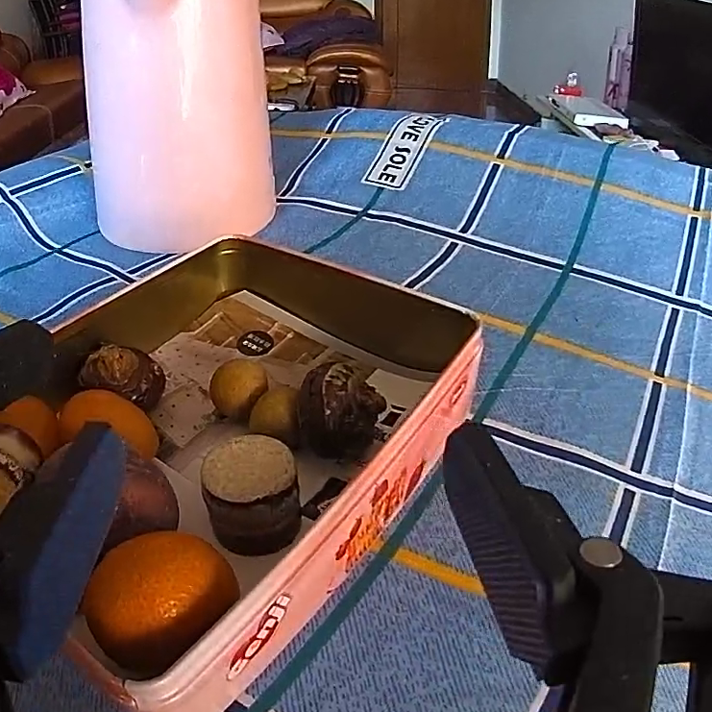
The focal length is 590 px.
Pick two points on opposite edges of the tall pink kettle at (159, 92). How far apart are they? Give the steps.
Physical span ≈ 12.2 cm
Endpoints: (86, 99), (265, 83)
Span in the image = √((265 - 86)² + (99 - 83)²) = 180 px
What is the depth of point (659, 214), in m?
0.347
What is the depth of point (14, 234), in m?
0.414
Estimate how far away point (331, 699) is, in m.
0.144
